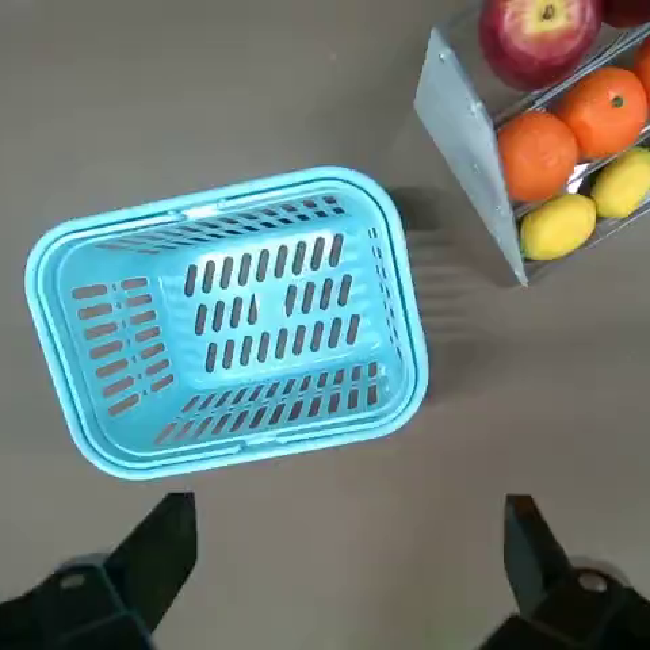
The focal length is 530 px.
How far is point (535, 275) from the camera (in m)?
0.612
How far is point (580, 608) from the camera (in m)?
0.089
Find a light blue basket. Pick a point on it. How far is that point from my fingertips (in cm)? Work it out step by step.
Where the fingertips would meet: at (353, 502), depth ≈ 15.6 cm
Light blue basket: at (236, 324), depth ≈ 62.4 cm
Ahead = object depth - fingertip depth = 62.4 - 15.6 = 46.8 cm
Right of the fingertips ≈ -16.4 cm
Down from the fingertips ≈ -6.0 cm
Straight-line distance = √(ahead² + right² + down²) = √(46.8² + (-16.4)² + (-6.0)²) = 50.0 cm
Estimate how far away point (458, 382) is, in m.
0.635
